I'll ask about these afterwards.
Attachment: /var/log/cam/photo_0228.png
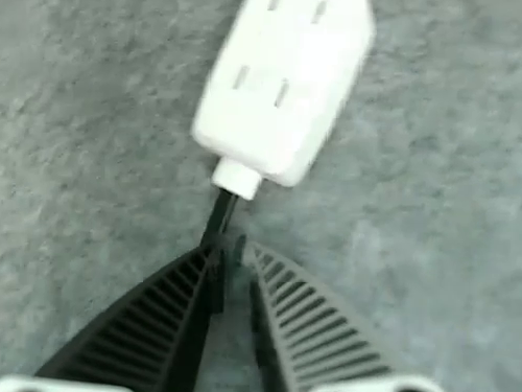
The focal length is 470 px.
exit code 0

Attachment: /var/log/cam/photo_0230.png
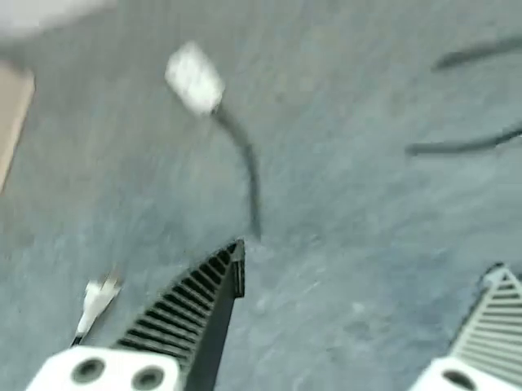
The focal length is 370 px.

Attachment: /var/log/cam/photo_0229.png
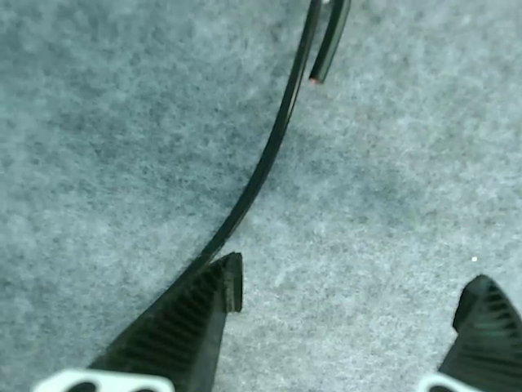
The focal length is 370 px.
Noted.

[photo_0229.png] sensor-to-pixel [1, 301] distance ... 5.4 inches
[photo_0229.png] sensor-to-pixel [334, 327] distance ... 5.7 inches
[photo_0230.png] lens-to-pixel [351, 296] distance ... 8.8 inches
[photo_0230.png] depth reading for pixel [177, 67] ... 11.7 inches
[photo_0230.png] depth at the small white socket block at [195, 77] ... 11.5 inches
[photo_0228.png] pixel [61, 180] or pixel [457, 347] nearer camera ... pixel [457, 347]
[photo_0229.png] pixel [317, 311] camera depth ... 5.6 inches
